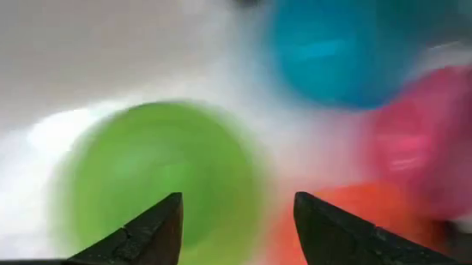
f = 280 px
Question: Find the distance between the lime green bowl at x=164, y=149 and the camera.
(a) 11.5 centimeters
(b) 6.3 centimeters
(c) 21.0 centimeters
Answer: c

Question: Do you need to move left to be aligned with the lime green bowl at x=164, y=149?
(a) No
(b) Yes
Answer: b

